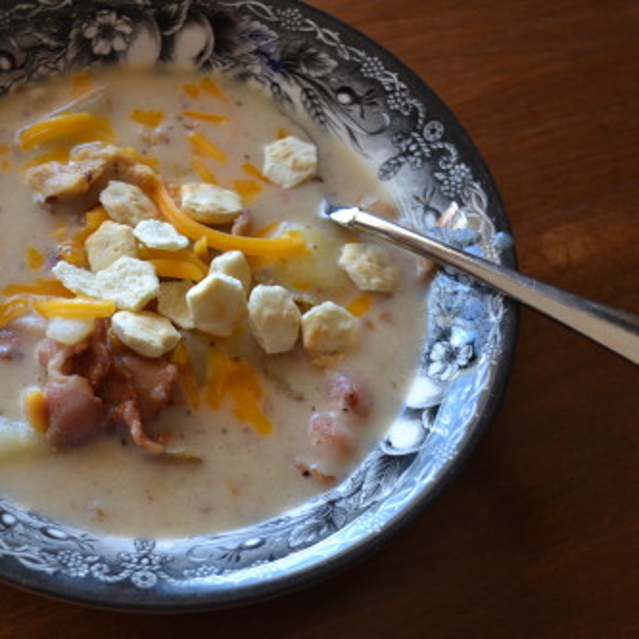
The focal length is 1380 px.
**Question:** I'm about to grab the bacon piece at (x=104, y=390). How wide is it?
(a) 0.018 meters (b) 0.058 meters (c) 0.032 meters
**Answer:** (c) 0.032 meters

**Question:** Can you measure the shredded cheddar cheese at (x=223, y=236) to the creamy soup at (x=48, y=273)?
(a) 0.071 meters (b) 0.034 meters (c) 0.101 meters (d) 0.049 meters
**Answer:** (d) 0.049 meters

